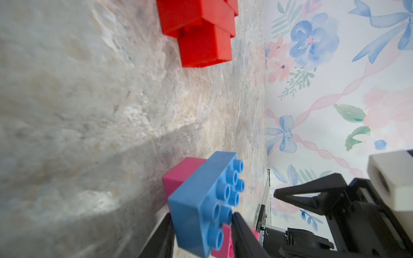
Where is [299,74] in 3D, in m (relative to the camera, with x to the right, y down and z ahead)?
(0.319, -0.175, 0.530)

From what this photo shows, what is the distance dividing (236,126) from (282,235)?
32.1 cm

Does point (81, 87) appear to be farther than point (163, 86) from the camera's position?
No

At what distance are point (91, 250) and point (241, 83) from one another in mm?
256

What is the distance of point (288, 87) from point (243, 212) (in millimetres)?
457

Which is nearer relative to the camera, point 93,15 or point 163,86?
point 93,15

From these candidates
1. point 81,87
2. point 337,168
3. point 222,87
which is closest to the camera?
point 81,87

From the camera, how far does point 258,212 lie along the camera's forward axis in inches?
16.33

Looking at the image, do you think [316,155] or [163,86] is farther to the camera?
[316,155]

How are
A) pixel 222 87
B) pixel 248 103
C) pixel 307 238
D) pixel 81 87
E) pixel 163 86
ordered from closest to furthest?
pixel 81 87 < pixel 163 86 < pixel 222 87 < pixel 248 103 < pixel 307 238

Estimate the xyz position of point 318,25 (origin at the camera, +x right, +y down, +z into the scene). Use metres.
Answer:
(0.352, -0.305, 0.488)

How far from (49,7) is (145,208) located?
0.092 meters

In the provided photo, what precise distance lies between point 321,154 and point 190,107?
0.607 meters

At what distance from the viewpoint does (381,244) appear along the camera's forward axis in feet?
0.436

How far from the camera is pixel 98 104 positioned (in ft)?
0.212

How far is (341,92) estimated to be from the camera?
1.613 ft

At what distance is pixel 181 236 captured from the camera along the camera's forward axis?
0.257ft

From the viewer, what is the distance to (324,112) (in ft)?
1.704

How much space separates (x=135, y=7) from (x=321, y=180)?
0.797 feet

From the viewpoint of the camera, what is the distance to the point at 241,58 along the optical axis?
0.859 feet

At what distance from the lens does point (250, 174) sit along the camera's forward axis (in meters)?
0.324

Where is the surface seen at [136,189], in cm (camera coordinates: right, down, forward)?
(-3.8, 3.1, 8.1)

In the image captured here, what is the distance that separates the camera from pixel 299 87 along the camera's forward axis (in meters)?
0.535
